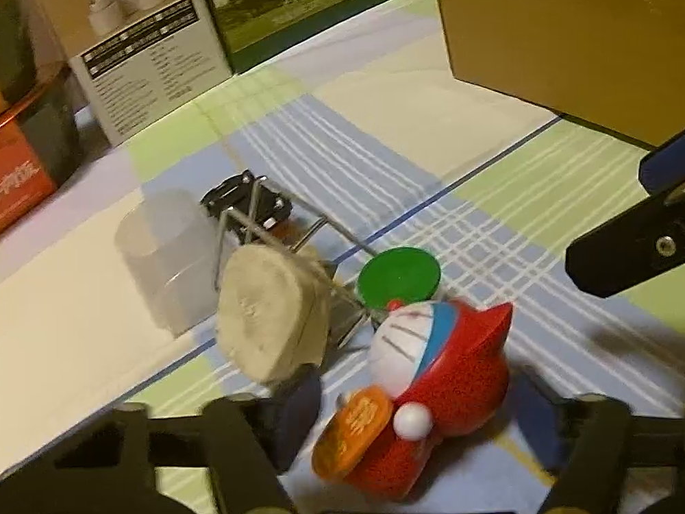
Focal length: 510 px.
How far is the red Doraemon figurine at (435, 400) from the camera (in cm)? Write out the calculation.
Real span ≈ 3.8 cm
Edge pixels: (369, 365), (481, 425)
Span in pixels = √((481 − 369)² + (425 − 365)²) = 127 px
Depth = focal length × real span ÷ span in pixels = 510 × 3.8 ÷ 127 = 15.3 cm
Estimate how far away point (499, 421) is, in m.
0.166
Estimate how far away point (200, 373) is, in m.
0.204
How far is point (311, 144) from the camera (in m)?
0.319
